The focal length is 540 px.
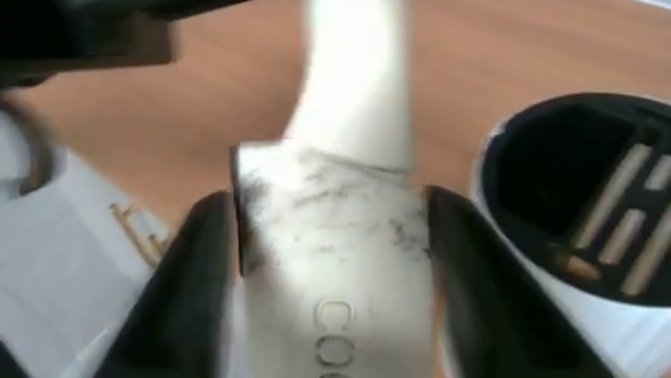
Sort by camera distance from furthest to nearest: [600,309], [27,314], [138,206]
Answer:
[27,314], [138,206], [600,309]

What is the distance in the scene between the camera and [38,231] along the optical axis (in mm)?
1045

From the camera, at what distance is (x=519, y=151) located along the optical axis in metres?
0.330

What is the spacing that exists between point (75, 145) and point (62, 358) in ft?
2.564

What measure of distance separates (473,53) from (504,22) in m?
0.079

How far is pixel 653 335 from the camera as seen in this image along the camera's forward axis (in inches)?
10.49

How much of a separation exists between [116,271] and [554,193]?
1.147 metres

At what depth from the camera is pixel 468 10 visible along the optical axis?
30.82 inches

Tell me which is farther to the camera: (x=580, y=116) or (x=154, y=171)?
(x=154, y=171)

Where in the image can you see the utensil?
(343, 254)

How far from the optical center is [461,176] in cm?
58.1

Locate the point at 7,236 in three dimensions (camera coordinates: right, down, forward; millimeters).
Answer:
(-640, 92, 997)

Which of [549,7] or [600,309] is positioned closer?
[600,309]

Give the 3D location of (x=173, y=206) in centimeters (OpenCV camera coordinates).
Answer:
(-18.6, 2.0, 60.4)

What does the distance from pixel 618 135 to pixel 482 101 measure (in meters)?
0.336

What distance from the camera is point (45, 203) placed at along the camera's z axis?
1.032 m

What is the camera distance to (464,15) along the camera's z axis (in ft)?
2.543

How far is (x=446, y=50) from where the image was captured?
0.730 m
